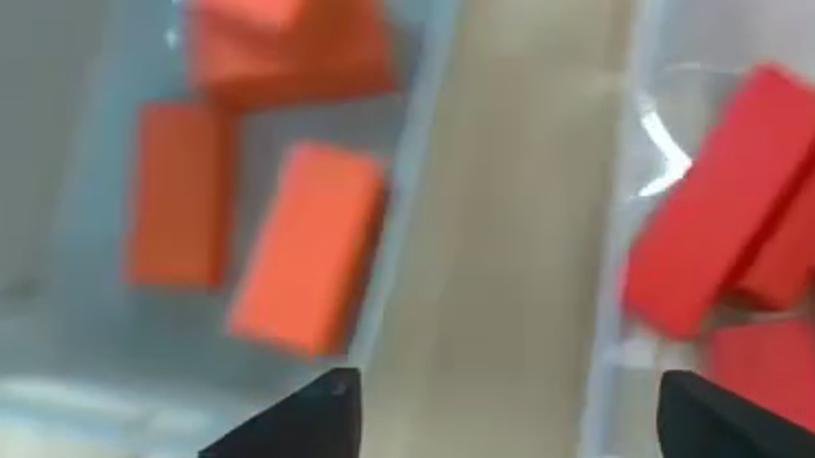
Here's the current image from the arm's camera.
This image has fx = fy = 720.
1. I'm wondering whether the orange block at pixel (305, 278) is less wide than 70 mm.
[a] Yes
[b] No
[a]
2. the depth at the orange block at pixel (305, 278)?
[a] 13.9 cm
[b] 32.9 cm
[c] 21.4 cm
[c]
